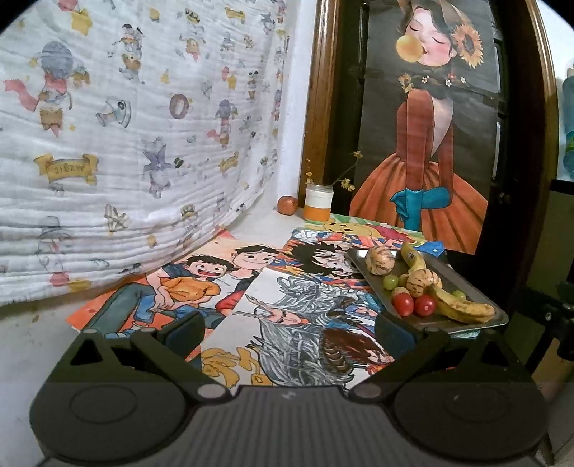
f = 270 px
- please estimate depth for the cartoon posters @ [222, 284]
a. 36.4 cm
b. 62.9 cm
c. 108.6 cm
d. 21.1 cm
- a.
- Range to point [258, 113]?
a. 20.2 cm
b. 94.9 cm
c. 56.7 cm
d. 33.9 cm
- c.
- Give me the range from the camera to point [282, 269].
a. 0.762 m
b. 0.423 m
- b.
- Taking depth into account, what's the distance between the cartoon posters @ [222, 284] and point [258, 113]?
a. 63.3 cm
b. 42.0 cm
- b.
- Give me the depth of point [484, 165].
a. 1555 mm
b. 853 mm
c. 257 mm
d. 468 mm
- b.
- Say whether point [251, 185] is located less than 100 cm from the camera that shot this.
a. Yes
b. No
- a.
